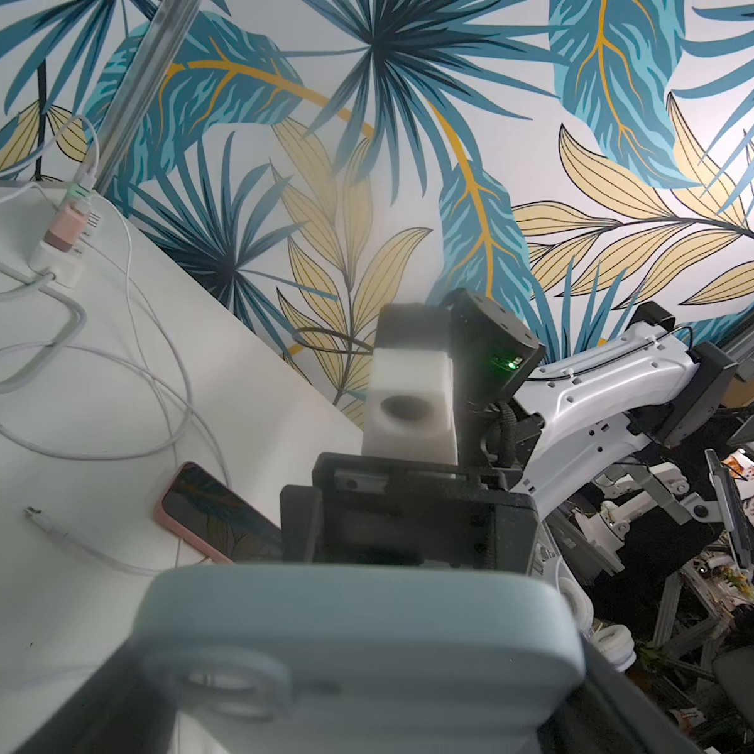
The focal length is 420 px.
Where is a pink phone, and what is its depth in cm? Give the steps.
Pixel: (200, 509)
Endpoints: (203, 553), (240, 499)
Apparent size = sqrt((240 - 203)^2 + (553 - 499)^2) = 65 px
Real size: about 6.5 cm
Depth = focal length * real size / apparent size = 420 * 6.5 / 65 = 42.0 cm
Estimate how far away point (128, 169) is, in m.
0.738
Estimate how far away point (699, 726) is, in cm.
210.1
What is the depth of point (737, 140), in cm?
64.0
